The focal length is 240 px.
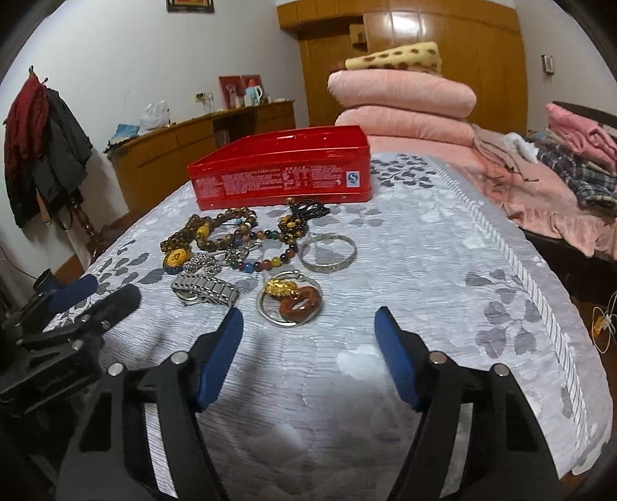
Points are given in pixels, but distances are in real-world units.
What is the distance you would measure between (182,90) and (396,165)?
7.623 feet

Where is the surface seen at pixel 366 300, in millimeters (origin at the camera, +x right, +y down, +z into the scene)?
(39, 32, 157)

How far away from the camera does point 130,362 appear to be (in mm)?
121

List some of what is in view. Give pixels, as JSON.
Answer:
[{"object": "silver bangle", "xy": [327, 249]}]

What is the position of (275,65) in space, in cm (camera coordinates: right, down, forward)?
(-49.2, -274.5, 265.1)

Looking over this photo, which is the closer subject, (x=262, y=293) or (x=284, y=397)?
(x=284, y=397)

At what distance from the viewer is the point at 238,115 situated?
2.040 m

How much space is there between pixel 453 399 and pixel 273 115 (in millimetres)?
2767

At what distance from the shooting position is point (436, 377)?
0.207 ft

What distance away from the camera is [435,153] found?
0.708m

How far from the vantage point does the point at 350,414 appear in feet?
0.307

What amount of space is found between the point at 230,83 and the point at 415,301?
296.6 centimetres

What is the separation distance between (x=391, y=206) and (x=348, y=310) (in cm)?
16.1

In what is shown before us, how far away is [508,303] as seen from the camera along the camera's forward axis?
0.409 ft

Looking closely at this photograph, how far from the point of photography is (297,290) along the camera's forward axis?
16.2 centimetres

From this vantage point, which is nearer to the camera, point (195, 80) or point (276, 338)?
point (276, 338)

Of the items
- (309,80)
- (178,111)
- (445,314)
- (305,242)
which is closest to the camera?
(445,314)

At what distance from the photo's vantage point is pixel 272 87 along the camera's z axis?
2.750 m
